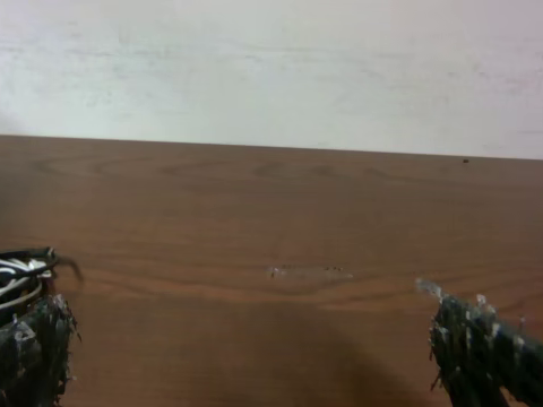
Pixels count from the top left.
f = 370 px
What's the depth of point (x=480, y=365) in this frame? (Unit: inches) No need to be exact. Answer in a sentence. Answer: The distance between the lens and point (x=480, y=365) is 3 inches.
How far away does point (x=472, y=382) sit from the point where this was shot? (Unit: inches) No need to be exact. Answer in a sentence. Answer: The range from the camera to point (x=472, y=382) is 3 inches.
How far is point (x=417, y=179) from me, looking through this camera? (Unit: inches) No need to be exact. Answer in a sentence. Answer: Judging by eye, point (x=417, y=179) is 22 inches from the camera.
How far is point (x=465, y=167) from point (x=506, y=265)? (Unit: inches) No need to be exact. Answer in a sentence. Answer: The estimated distance from point (x=506, y=265) to point (x=465, y=167) is 9 inches.
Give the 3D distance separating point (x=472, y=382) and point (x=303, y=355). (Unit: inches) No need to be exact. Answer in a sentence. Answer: The distance from point (x=472, y=382) to point (x=303, y=355) is 8 inches.
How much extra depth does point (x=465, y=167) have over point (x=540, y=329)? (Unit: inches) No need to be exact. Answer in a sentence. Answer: Along the optical axis, point (x=465, y=167) is offset behind point (x=540, y=329) by 11 inches.
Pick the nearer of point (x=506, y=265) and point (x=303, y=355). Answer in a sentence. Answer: Of the two, point (x=506, y=265) and point (x=303, y=355), the one nearest the camera is point (x=303, y=355).
